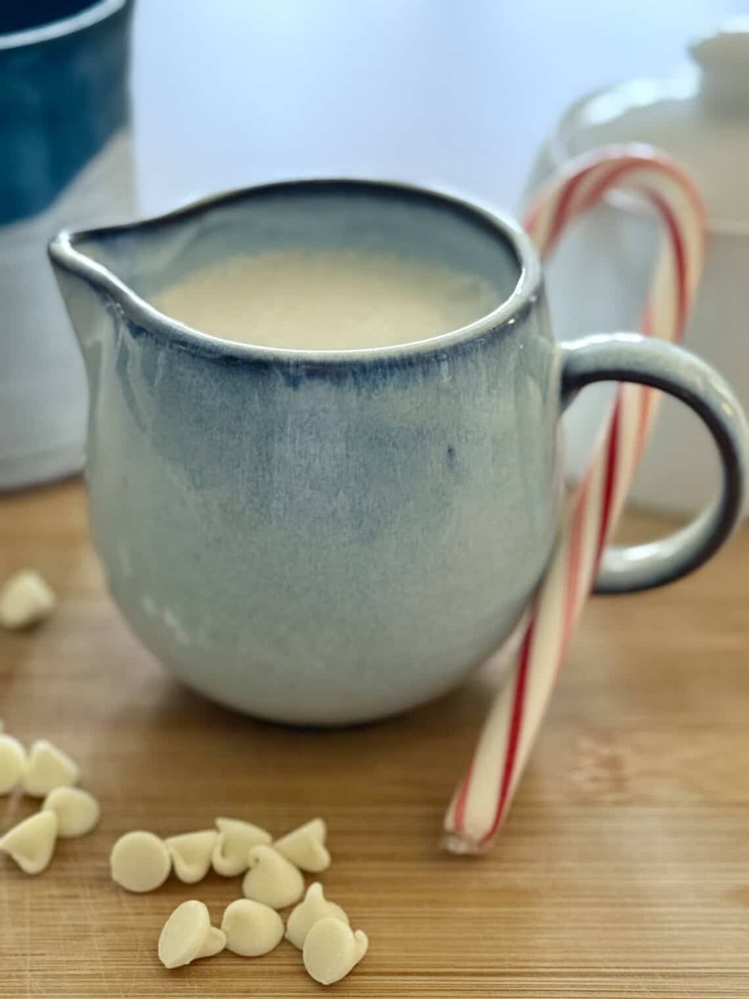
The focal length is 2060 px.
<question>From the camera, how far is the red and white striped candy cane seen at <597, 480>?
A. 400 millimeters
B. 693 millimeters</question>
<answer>A</answer>
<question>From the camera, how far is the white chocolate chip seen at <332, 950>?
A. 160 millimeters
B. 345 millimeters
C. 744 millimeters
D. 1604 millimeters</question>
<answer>B</answer>
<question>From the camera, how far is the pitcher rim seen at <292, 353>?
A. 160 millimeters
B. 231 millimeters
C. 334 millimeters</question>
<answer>C</answer>
